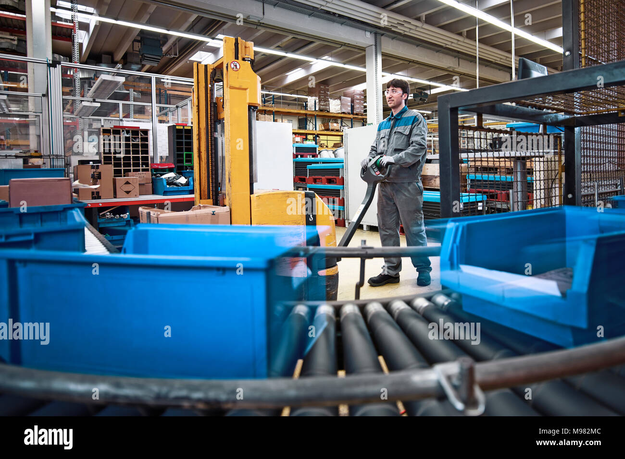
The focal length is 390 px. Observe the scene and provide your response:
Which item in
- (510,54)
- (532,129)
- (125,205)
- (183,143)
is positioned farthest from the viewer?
(510,54)

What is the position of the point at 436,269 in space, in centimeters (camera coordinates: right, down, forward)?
(124, 40, 386)

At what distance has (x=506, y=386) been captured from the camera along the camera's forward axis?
0.64 meters

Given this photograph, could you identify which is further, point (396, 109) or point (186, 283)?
point (396, 109)

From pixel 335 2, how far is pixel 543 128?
661 cm

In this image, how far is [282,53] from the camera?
10289 mm

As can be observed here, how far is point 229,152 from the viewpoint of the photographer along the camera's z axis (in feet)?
12.1

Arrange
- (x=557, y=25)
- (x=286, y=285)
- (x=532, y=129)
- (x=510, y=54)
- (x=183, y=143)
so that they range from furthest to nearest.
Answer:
(x=510, y=54)
(x=557, y=25)
(x=183, y=143)
(x=532, y=129)
(x=286, y=285)

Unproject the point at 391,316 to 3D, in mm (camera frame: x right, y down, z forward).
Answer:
(308, 340, 1516)

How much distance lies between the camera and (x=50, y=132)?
5664mm

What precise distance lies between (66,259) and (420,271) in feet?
10.9

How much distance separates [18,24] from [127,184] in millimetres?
7232

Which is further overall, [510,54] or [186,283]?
[510,54]

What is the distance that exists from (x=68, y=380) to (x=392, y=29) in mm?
9886

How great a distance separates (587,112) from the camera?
1.87 metres

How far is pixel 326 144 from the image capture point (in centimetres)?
1306

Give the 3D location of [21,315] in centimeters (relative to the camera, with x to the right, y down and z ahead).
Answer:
(-75, 22, 100)

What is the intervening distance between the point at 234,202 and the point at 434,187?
3696 mm

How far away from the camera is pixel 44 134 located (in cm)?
567

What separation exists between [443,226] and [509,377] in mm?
703

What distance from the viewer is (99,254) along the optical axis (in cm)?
91

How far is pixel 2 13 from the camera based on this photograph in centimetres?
792
